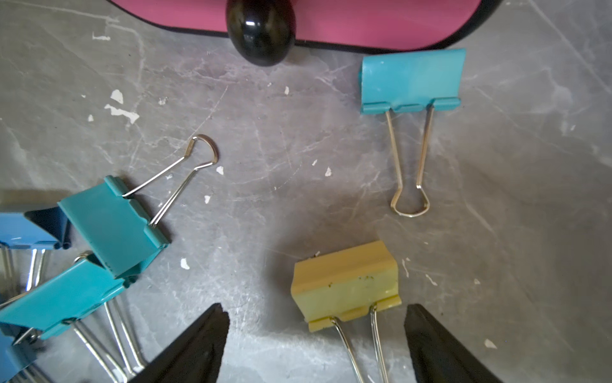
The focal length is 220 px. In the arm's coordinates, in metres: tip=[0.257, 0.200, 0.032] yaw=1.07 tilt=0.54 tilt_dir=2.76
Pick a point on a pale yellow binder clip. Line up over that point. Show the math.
Pale yellow binder clip: at (345, 283)
Where the gripper would land: (314, 306)
Gap right in the image ~ 0.014 m
Gap up in the image ~ 0.010 m
Image right, in the arm's axes = (cos(yaw), sin(yaw)) = (cos(1.07), sin(1.07)) = (0.480, 0.877)
Image up, in the arm's axes = (-sin(yaw), cos(yaw)) = (-0.877, 0.480)
Move = gap right * image right + gap up * image up = 0.014 * (0.480, 0.877) + 0.010 * (-0.877, 0.480) = (-0.002, 0.017) m
Goal = tip + move = (0.257, 0.200) + (-0.002, 0.017) = (0.255, 0.217) m
Distance to move = sqrt((-0.002)**2 + 0.017**2) = 0.017 m
Lined up to begin with (within 0.02 m)? 0.017 < 0.02, so yes
